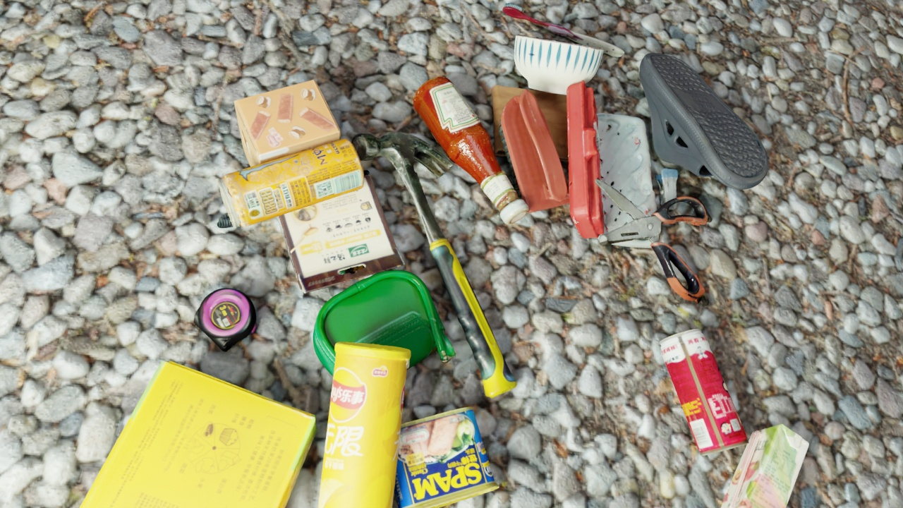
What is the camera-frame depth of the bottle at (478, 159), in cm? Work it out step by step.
Edge pixels: (422, 83), (523, 216)
Actual size across the view ~ 20.5 cm
Apparent size = sqrt((523 - 422)**2 + (216 - 83)**2) = 167 px
Focal length ~ 650 px
Distance = focal length * actual size / apparent size = 650 * 20.5 / 167 = 79.8 cm
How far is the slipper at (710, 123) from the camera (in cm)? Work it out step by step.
Edge pixels: (642, 58), (761, 181)
Actual size across the view ~ 23.1 cm
Apparent size = sqrt((761 - 642)**2 + (181 - 58)**2) = 171 px
Distance = focal length * actual size / apparent size = 650 * 23.1 / 171 = 87.8 cm
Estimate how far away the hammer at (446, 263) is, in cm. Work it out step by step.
Edge pixels: (383, 136), (515, 385)
Actual size across the view ~ 32.1 cm
Apparent size = sqrt((515 - 383)**2 + (385 - 136)**2) = 282 px
Distance = focal length * actual size / apparent size = 650 * 32.1 / 282 = 74.0 cm
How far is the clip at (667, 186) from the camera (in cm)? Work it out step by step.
Edge pixels: (664, 167), (669, 200)
Actual size across the view ~ 4.4 cm
Apparent size = sqrt((669 - 664)**2 + (200 - 167)**2) = 33 px
Distance = focal length * actual size / apparent size = 650 * 4.4 / 33 = 86.7 cm
